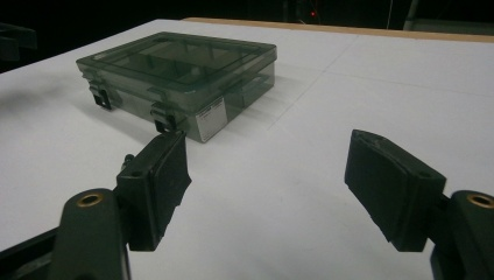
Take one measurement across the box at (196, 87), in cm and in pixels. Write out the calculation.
Physical size ≈ 20.3 cm
Edges: (82, 75), (259, 95)
Size in the image = √((259 − 82)² + (95 − 75)²) = 178 px
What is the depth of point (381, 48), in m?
0.36
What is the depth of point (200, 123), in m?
0.21
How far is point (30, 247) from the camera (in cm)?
6.1
